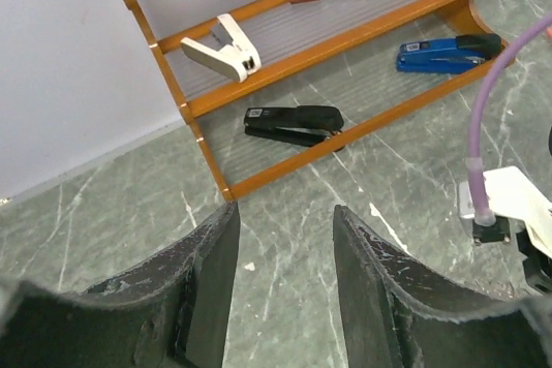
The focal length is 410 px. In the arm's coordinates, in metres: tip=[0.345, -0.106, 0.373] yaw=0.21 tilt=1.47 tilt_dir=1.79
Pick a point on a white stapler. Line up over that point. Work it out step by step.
White stapler: pixel (223, 49)
Going straight down, the gripper lands at: (330, 361)
Gap right in the image ≈ -0.102 m
Gap up in the image ≈ 0.307 m
Image right, in the arm's axes = (cos(yaw), sin(yaw)) = (cos(0.21), sin(0.21)) = (0.978, 0.208)
Image up, in the arm's axes = (-sin(yaw), cos(yaw)) = (-0.208, 0.978)
Move = gap right × image right + gap up × image up = -0.102 × (0.978, 0.208) + 0.307 × (-0.208, 0.978) = (-0.164, 0.279) m
New position = tip + move = (0.345, -0.106) + (-0.164, 0.279) = (0.181, 0.173) m
Length of the move = √((-0.164)² + 0.279²) = 0.324 m
Lined up before moving (within 0.02 m)? 0.324 ≥ 0.02, so no
